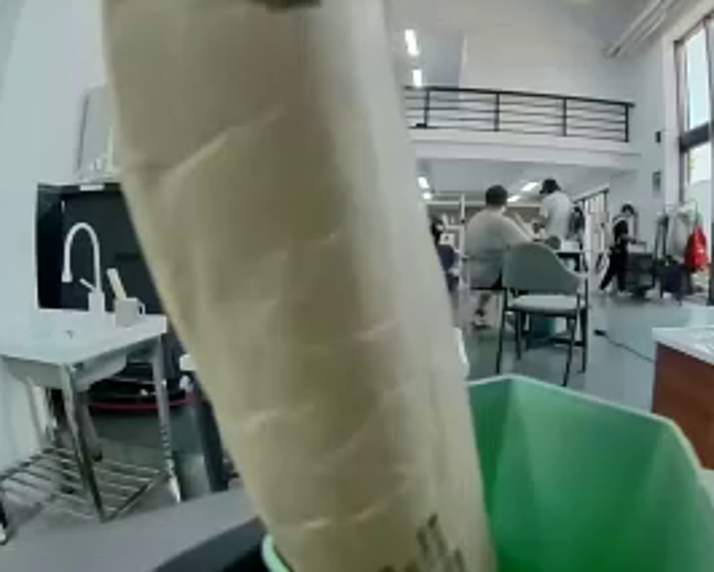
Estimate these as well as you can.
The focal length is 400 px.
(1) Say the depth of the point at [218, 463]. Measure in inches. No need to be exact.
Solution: 43 in
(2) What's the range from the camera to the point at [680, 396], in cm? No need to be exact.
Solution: 97 cm
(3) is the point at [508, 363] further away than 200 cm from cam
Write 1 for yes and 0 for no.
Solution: 1
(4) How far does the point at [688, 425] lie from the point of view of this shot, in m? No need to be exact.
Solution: 0.92 m
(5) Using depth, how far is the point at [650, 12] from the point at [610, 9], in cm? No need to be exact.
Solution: 121 cm
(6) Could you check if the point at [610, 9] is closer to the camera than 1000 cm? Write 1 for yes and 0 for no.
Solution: 1
